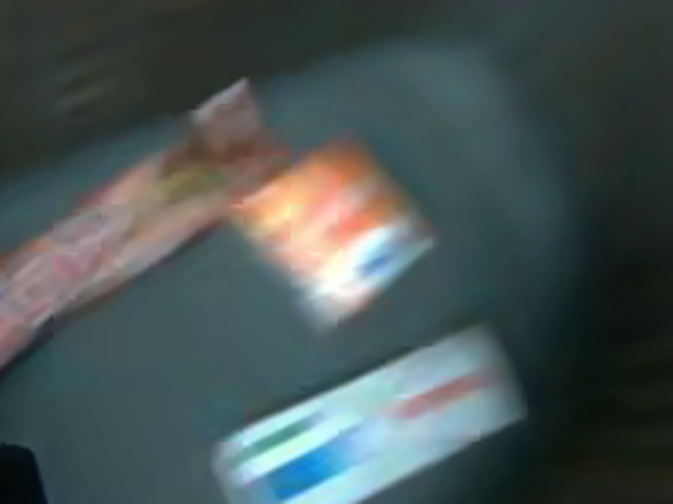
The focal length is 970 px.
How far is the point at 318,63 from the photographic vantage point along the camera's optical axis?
50.0 cm

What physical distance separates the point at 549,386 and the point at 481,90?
0.537ft

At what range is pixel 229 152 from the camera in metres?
0.484

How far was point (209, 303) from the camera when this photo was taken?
0.471 m

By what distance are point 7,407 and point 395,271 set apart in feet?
0.587

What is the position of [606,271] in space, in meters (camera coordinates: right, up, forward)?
(0.139, -0.011, 0.484)

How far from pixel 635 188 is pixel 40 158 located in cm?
27.7

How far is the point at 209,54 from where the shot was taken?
17.39 inches

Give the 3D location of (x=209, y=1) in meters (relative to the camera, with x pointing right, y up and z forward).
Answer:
(-0.049, 0.101, 0.398)

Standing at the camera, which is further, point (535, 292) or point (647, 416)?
point (535, 292)

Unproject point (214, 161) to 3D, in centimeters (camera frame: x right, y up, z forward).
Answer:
(-5.6, 4.4, 48.1)

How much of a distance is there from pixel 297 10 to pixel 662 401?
24.3cm

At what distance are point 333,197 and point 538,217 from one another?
10.8 centimetres

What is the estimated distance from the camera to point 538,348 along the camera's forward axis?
0.485m

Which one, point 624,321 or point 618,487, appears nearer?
point 618,487

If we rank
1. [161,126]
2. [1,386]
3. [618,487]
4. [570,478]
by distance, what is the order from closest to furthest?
[618,487], [570,478], [1,386], [161,126]

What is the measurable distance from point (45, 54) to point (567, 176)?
0.849 ft

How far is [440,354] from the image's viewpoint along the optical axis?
0.470 m

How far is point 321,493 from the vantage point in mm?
448

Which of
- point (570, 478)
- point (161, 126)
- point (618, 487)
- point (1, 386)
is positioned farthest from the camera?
point (161, 126)

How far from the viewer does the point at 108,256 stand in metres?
0.453

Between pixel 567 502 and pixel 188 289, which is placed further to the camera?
pixel 188 289

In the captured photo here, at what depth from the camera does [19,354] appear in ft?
1.471
